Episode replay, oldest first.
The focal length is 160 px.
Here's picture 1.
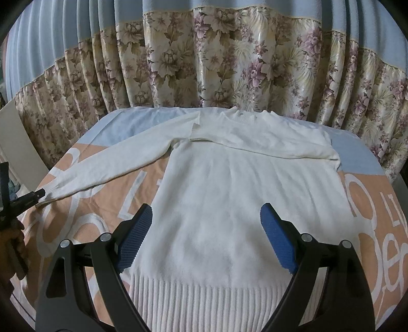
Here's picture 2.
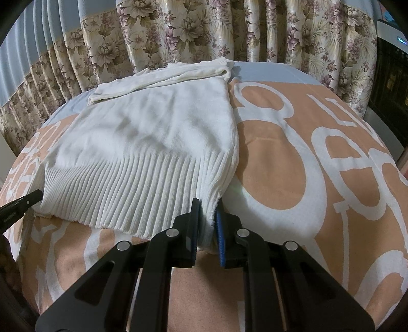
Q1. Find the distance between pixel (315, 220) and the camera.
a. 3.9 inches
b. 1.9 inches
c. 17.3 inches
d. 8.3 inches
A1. a

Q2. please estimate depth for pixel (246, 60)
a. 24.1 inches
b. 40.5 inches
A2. a

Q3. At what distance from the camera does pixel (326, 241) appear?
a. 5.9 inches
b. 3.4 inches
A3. b

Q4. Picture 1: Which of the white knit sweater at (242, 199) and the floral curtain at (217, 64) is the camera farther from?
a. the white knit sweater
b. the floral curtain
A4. b

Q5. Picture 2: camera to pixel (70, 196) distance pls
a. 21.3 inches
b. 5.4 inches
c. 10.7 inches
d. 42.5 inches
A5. b

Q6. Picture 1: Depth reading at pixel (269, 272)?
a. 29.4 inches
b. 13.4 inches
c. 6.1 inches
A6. c

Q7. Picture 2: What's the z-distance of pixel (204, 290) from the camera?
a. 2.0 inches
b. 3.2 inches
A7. b

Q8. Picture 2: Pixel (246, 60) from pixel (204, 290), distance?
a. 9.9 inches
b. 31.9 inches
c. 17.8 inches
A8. b

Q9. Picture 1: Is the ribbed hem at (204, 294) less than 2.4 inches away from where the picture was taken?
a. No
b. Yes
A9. a

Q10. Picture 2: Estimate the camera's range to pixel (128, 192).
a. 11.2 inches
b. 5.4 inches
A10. b

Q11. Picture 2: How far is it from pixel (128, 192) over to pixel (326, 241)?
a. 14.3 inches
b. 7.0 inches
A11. b

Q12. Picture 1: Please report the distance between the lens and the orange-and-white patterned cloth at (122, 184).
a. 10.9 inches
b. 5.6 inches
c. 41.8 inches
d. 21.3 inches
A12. a

